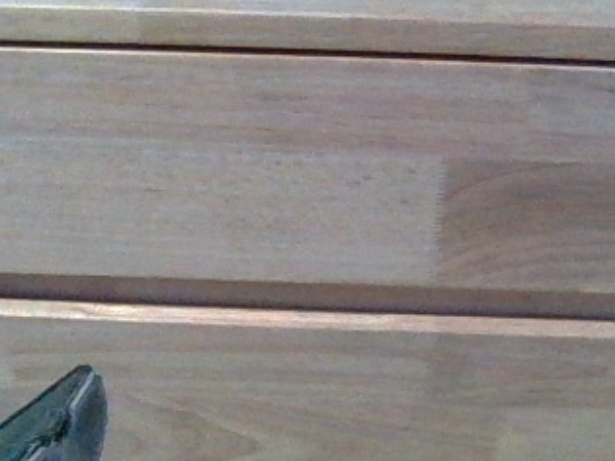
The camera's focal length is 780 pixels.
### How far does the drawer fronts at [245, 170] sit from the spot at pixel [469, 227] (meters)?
0.124 meters.

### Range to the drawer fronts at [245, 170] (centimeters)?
41.2 centimeters.

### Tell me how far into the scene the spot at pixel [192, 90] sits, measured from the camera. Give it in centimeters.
38.9 centimeters.

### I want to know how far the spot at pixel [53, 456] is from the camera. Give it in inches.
3.4 inches.

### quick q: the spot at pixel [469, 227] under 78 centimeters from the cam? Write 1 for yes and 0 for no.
1

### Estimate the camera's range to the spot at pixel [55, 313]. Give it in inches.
18.8 inches.

